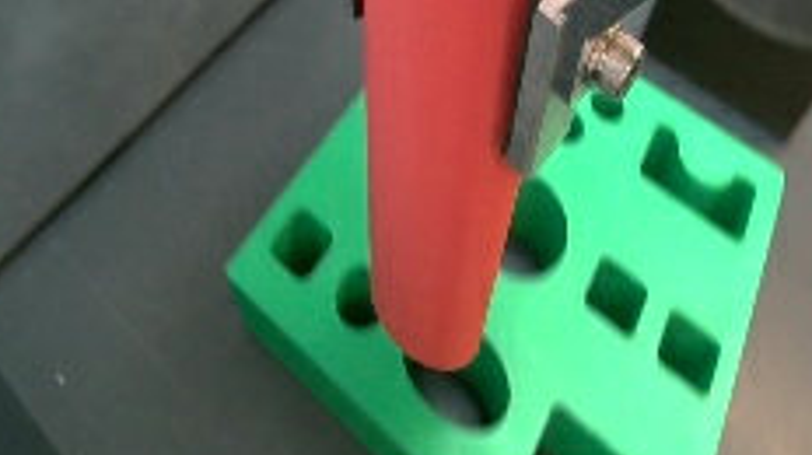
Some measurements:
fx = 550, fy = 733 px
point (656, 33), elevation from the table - 1.7 cm
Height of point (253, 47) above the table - 0.0 cm
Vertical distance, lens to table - 29.9 cm
